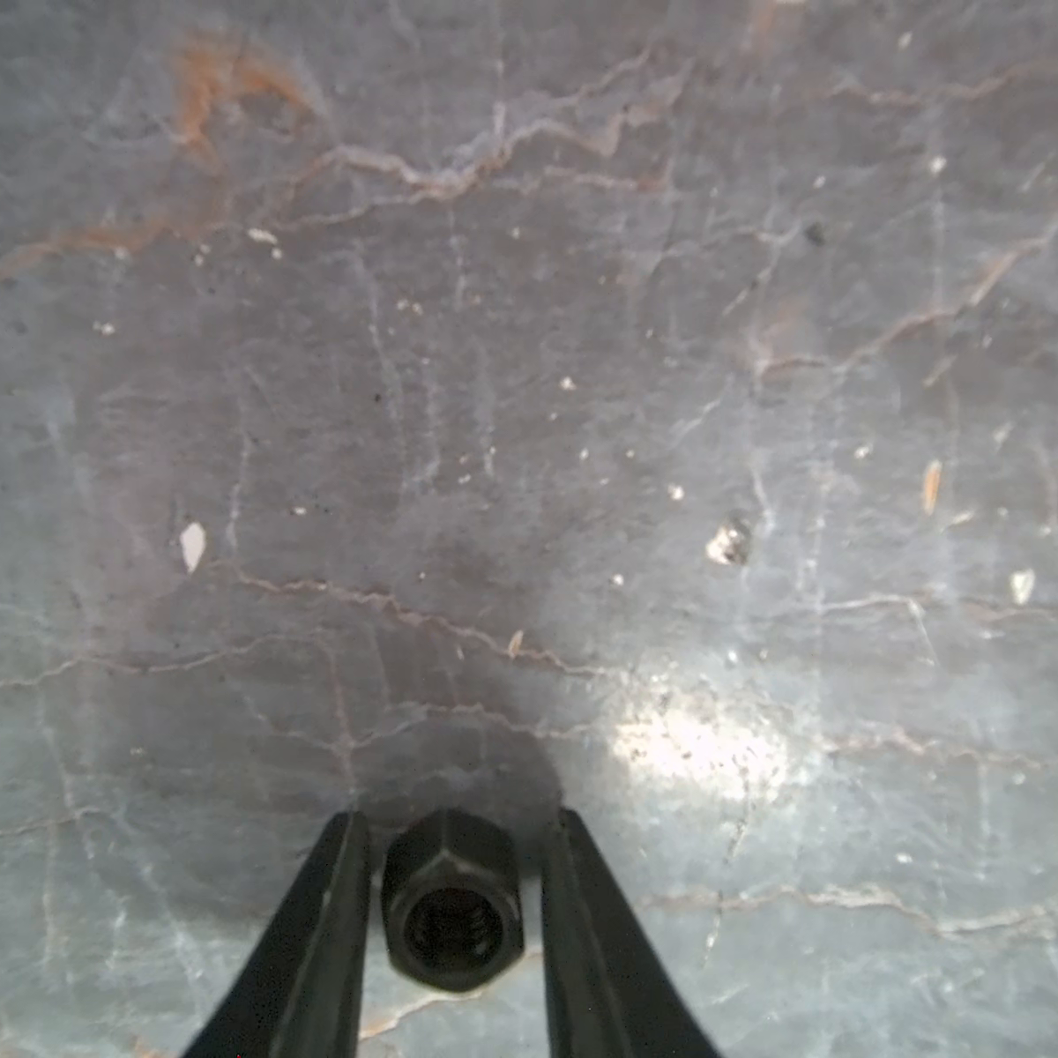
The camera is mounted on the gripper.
how wide the black nut at pixel (452, 875) is? 21 millimetres
Camera-to-black nut at pixel (452, 875) range? It's 88 millimetres away.
